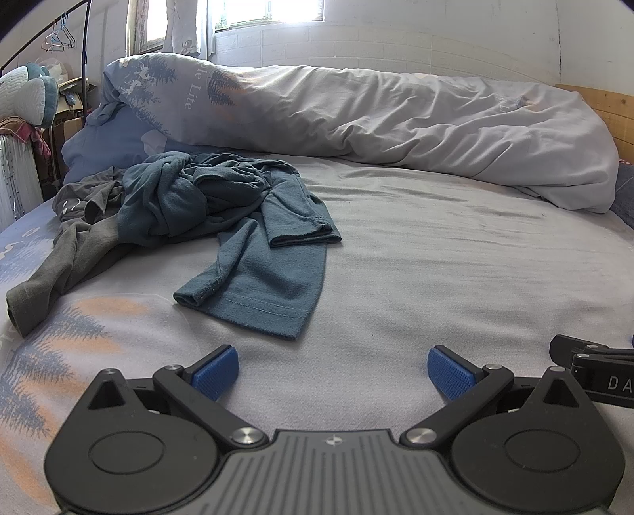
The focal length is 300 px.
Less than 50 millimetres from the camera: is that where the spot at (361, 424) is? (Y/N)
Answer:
N
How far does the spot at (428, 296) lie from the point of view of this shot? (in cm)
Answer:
19.3 centimetres
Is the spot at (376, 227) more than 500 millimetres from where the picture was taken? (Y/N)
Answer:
N
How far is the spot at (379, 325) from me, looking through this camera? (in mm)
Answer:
170 millimetres
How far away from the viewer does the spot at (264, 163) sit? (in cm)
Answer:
38.9 centimetres
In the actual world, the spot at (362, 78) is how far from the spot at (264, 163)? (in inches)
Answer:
19.0 inches
